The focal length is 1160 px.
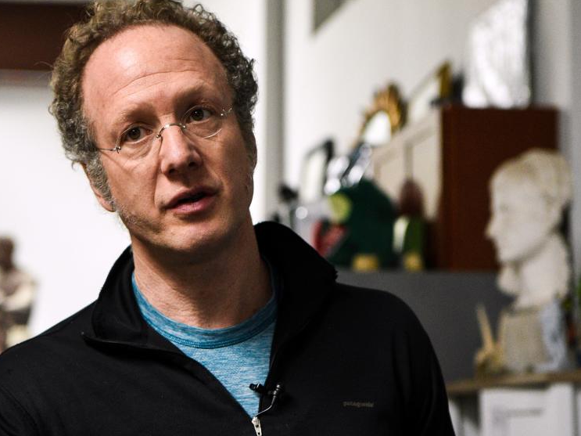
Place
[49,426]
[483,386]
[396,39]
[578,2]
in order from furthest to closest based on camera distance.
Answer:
[396,39], [578,2], [483,386], [49,426]

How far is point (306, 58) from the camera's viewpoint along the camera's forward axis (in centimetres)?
822

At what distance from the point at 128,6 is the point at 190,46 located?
0.12m

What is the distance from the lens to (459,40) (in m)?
5.19

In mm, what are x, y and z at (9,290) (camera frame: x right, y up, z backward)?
(-2364, -613, -9690)

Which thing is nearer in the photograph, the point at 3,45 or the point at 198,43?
the point at 198,43

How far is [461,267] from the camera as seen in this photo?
428cm

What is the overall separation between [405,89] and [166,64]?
4265 mm

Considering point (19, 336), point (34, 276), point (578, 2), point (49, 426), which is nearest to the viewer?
point (49, 426)

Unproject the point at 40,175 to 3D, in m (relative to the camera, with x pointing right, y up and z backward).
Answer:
(-2.54, 0.43, -11.68)

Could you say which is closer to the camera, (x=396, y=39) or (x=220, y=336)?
(x=220, y=336)

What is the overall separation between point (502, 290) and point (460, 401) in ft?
1.30

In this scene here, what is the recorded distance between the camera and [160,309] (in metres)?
1.74

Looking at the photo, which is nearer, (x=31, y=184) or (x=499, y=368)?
(x=499, y=368)

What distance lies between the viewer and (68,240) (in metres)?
11.5

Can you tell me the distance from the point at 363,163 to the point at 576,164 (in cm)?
220

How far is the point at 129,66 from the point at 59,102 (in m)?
0.24

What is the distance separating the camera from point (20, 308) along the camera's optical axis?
9.58 m

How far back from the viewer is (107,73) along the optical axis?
177 cm

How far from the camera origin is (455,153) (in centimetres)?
432

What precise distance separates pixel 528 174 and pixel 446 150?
0.82 metres

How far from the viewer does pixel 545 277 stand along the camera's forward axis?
3462 mm

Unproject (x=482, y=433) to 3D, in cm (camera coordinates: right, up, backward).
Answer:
(57, -63, -341)
